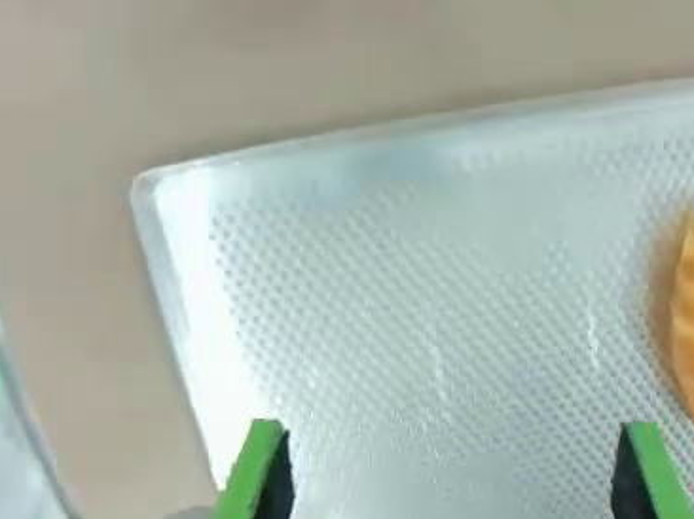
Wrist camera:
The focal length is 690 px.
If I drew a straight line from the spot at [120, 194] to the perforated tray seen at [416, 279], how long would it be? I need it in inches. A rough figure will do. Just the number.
6
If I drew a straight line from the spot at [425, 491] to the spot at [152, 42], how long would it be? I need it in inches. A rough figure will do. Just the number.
12
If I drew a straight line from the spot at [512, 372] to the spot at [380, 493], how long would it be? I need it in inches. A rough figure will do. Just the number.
4
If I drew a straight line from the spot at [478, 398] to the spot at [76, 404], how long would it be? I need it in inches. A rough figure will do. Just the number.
9
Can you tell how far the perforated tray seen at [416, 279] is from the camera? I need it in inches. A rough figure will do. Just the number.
14
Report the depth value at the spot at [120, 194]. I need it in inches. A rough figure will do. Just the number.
14
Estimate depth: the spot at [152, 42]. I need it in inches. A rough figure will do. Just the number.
13
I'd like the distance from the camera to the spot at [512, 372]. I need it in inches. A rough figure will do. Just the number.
15
